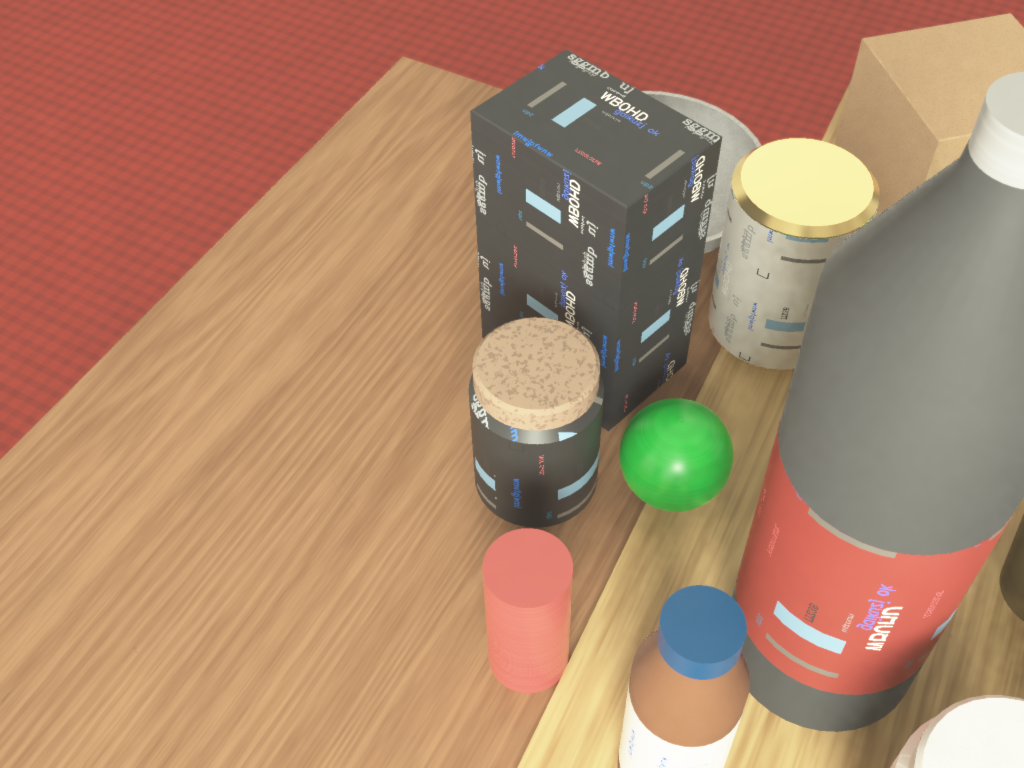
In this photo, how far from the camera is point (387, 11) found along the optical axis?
249.2 centimetres

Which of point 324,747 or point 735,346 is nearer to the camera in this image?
point 324,747

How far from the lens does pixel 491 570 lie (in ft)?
1.59

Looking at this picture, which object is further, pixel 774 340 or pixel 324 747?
pixel 774 340

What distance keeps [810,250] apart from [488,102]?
17.4 cm

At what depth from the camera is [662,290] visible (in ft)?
1.90

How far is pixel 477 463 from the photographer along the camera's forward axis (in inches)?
22.62

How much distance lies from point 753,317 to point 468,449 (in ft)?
0.55

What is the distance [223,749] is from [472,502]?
0.17m

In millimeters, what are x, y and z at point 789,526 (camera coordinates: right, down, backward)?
(103, 53, -432)

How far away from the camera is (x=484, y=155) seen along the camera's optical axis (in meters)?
0.56

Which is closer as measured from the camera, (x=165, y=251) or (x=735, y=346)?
(x=735, y=346)

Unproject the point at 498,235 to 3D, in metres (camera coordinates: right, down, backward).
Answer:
(-0.007, -0.076, -0.593)

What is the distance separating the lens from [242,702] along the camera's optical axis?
536 mm

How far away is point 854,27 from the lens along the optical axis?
2431 millimetres

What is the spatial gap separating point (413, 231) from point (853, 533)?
0.40 m

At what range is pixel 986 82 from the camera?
2.220 ft
